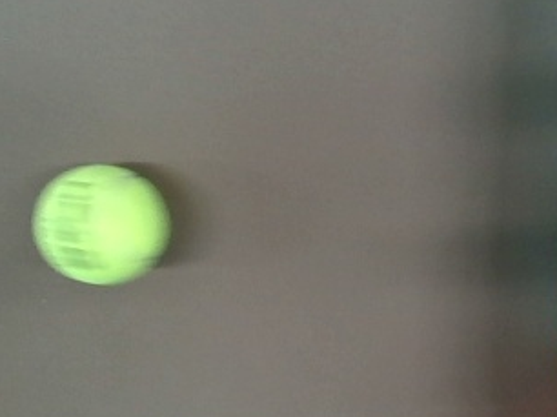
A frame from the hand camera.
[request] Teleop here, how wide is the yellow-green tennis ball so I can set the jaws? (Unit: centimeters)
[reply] 7.3
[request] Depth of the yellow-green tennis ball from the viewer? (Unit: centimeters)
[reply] 38.1
